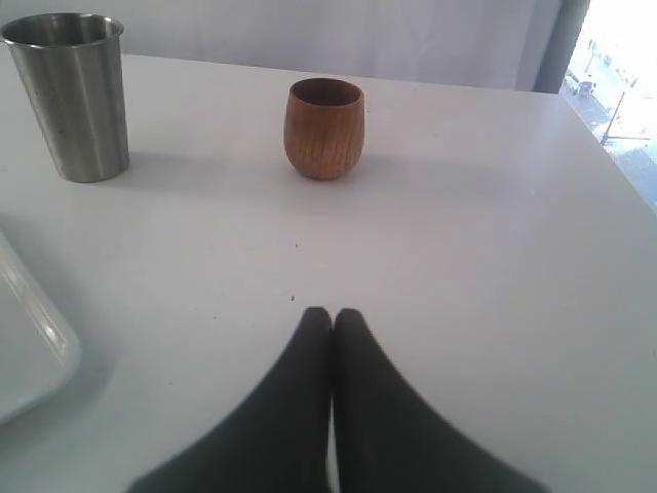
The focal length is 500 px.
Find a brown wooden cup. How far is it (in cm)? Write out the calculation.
Pixel: (323, 126)
Opposite edges: (324, 77), (324, 180)
Apparent span = 180 − 77 = 103 px
Physical span ≈ 9.7 cm
Depth = focal length × physical span ÷ apparent span = 500 × 9.7 ÷ 103 = 47.1 cm
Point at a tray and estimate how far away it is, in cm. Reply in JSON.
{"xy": [26, 344], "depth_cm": 30.8}
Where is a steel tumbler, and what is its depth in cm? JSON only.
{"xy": [70, 95], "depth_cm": 40.1}
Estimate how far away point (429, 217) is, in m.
0.448
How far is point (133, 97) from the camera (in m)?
0.614
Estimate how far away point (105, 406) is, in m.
0.280
